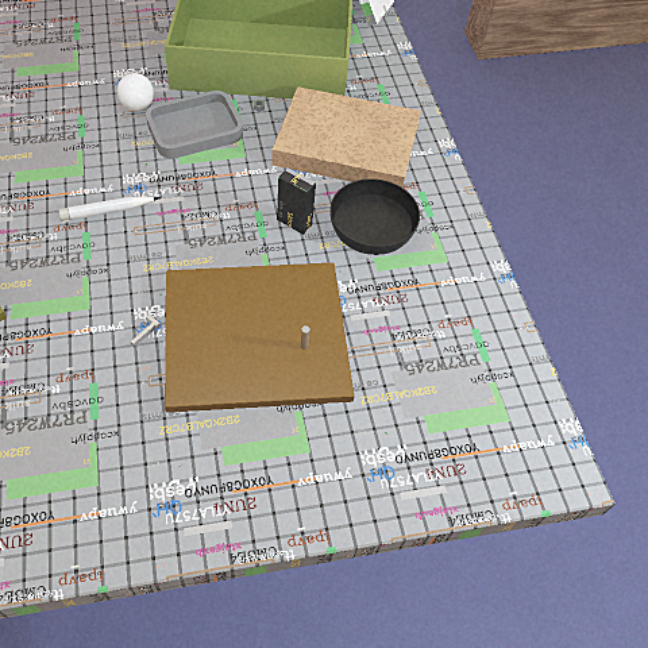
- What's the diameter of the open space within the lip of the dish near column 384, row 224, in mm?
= 92
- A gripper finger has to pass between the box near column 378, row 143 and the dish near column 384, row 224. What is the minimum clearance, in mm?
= 7
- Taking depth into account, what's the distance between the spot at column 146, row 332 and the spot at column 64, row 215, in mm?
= 175
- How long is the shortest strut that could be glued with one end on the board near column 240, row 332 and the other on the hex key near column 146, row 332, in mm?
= 5
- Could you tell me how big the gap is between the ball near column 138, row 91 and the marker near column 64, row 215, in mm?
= 135
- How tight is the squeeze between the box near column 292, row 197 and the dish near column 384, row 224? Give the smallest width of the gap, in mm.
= 18
